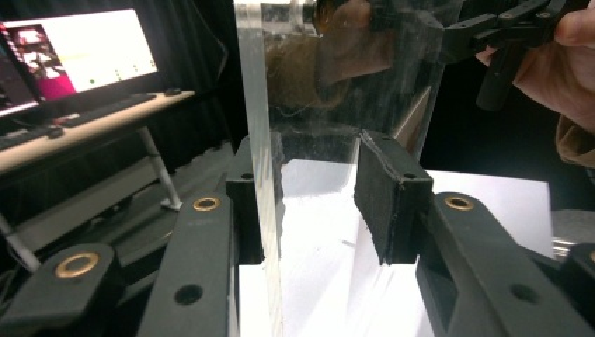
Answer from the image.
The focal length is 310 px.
The estimated depth of the lit monitor at column 72, row 58 from the camera is 149 cm.
The z-distance from the camera to the spot at pixel column 187, row 32 is 239 cm.
The lit monitor at column 72, row 58 and the spot at pixel column 187, row 32 sit about 108 cm from each other.
Relative to the camera, the spot at pixel column 166, row 62 sits at a depth of 230 cm.
